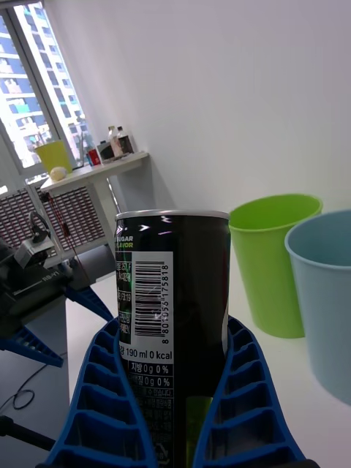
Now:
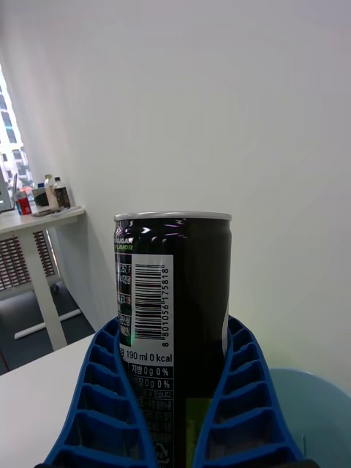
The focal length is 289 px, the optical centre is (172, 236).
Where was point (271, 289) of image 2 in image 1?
[338, 168]
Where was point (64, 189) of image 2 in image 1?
[127, 137]
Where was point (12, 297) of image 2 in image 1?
[88, 251]
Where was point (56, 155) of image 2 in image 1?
[116, 105]
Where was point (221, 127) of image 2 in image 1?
[284, 13]
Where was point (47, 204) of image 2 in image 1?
[112, 155]
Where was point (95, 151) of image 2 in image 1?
[155, 87]
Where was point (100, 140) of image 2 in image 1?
[160, 74]
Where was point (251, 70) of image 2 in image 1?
out of view
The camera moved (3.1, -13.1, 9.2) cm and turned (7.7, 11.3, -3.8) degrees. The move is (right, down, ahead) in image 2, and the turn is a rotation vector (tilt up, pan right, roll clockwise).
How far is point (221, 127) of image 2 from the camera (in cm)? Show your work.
Same point in image 1: (284, 13)
Lens distortion: too large to triangulate
Depth: about 52.2 cm
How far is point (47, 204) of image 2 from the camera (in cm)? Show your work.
Same point in image 1: (112, 155)
Lens distortion: small
Without the rotation = (112, 155) rotated by (-7.7, -11.3, 3.8) degrees = (57, 186)
Parallax in y = 186 - 204 = -18 px
Pixels from centre = 186 - 236 = -50 px
Depth = (focal length * move down - pixels from centre * move ahead) / parallax = (289 * (-13.1) - (-50) * 9.2) / (-18) = (-3785.9 - (-460)) / (-18) = -3325.9 / (-18) = 184.8 cm
